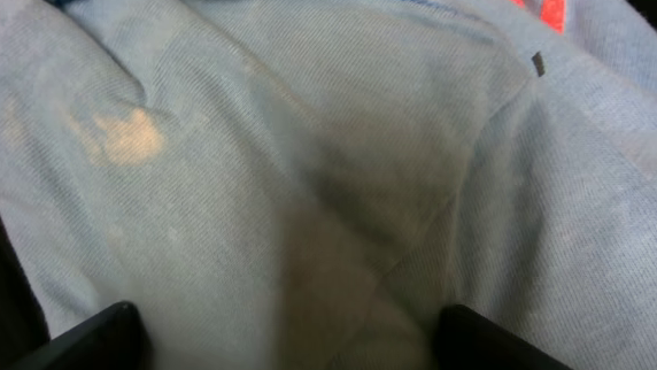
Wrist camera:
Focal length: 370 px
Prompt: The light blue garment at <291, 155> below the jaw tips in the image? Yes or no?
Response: no

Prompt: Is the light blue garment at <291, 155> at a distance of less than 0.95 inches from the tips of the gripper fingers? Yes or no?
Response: no

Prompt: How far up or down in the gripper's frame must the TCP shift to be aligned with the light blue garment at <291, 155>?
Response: up 1.5 inches

